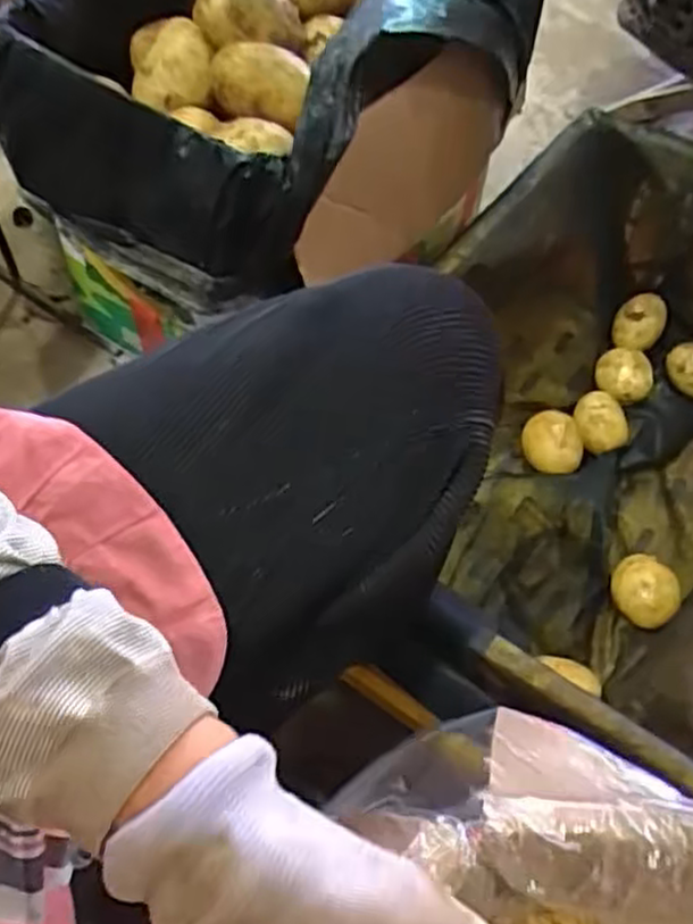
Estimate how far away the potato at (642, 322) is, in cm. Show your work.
Edge pixels: (644, 292), (643, 352)
True span ≈ 6.6 cm
Span in pixels = √((644 - 643)² + (352 - 292)²) = 60 px
Focal length ≈ 840 px
Depth = focal length · true span / span in pixels = 840 · 6.6 / 60 = 92.4 cm
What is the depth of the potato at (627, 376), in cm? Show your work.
Edge pixels: (594, 376), (654, 376)
True span ≈ 6.5 cm
Span in pixels = 654 - 594 = 60 px
Depth = focal length · true span / span in pixels = 840 · 6.5 / 60 = 91.0 cm
